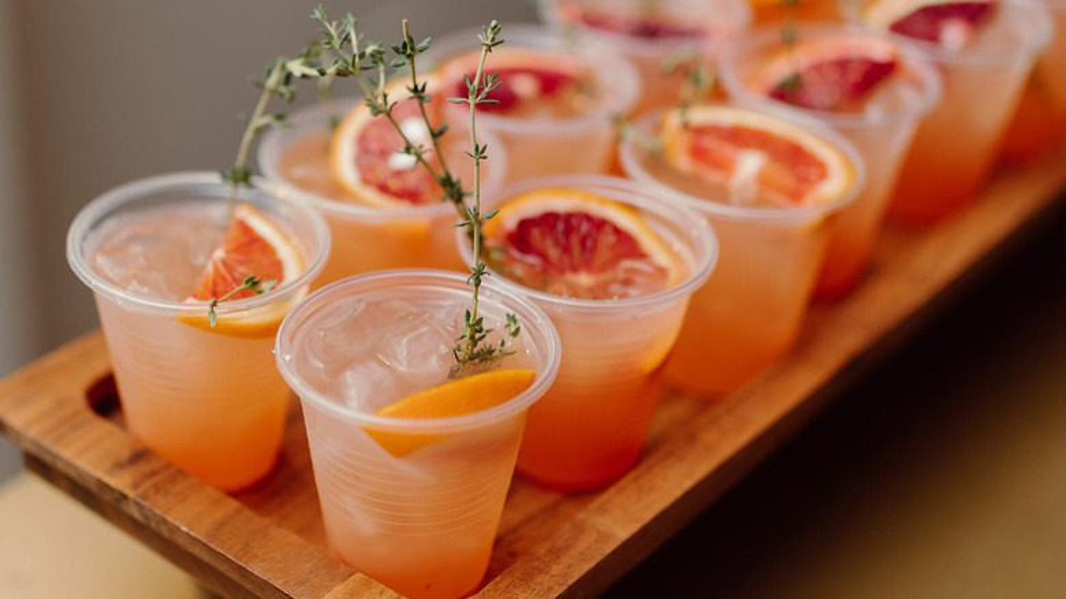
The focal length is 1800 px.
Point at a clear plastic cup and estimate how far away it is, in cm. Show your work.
Position in the image: (190, 361)
Edges: (163, 175), (228, 490)
Span in pixels = √((228 - 163)² + (490 - 175)²) = 322 px
Real span ≈ 8.6 cm
Distance from the camera = focal length × real span / span in pixels = 1800 × 8.6 / 322 = 48.1 cm
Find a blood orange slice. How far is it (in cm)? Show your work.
Position in the image: (578, 246)
Edges: (484, 227), (682, 267)
Span in pixels = √((682 - 484)² + (267 - 227)²) = 202 px
Real span ≈ 5.6 cm
Distance from the camera = focal length × real span / span in pixels = 1800 × 5.6 / 202 = 49.9 cm
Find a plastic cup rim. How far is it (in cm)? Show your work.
Position in the image: (421, 282)
Edges: (274, 350), (561, 356)
Span in pixels = √((561 - 274)² + (356 - 350)²) = 287 px
Real span ≈ 6.9 cm
Distance from the camera = focal length × real span / span in pixels = 1800 × 6.9 / 287 = 43.3 cm
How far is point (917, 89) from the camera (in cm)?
60.4
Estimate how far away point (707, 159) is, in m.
0.555
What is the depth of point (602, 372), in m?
0.483
